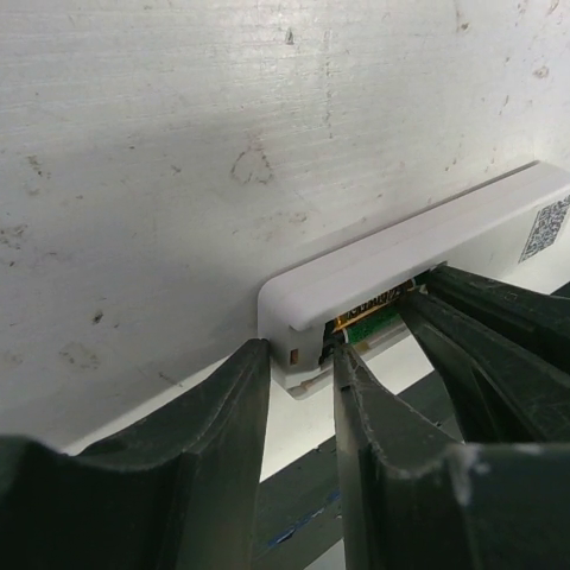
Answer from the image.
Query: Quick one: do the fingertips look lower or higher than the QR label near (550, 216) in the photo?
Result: Lower
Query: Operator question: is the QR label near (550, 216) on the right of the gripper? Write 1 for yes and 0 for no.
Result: 1
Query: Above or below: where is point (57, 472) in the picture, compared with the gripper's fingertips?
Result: Below
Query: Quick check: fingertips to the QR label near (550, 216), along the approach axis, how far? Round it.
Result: About 7 centimeters
